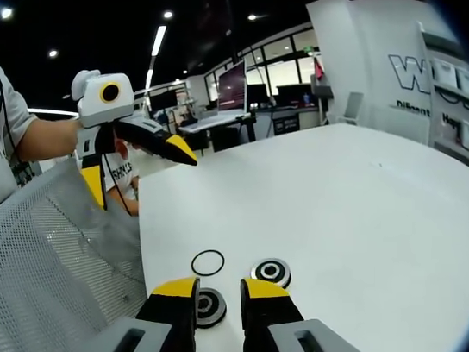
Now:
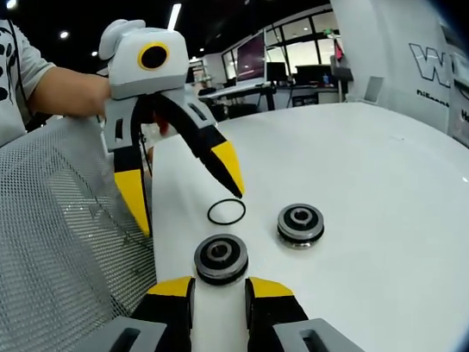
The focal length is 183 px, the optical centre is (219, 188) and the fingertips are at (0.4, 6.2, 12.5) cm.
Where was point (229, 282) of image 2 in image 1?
[211, 326]
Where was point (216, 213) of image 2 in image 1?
[199, 265]
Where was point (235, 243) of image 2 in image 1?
[215, 297]
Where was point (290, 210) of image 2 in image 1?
[261, 265]
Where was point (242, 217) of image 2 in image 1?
[221, 268]
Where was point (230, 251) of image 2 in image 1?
[211, 304]
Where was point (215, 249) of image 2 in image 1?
[199, 302]
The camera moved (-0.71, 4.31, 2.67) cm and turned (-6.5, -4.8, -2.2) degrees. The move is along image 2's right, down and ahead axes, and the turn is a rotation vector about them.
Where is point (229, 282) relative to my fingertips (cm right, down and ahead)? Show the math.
In image 1: (211, 326)
Lens distortion: too large to triangulate
Estimated depth ≈ 12.4 cm
Right of the camera ≈ 0.7 cm
Down from the camera ≈ 7.0 cm
From the fingertips = (right, down, depth) - fingertips = (0.7, 7.0, 12.4) - (0.4, 6.2, 12.5) = (0.3, 0.8, -0.1) cm
Between the fingers? yes
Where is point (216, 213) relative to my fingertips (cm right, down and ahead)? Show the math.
In image 1: (199, 265)
Lens distortion: too large to triangulate
Estimated depth ≈ 20.5 cm
Right of the camera = (x - centre x) · depth / focal length = (216 - 219) · 20.5 / 183 = -0.3 cm
Down from the camera = (y - centre y) · depth / focal length = (213 - 188) · 20.5 / 183 = 2.8 cm
From the fingertips = (right, down, depth) - fingertips = (-0.3, 2.8, 20.5) - (0.4, 6.2, 12.5) = (-0.7, -3.4, 8.0) cm
Between the fingers? no
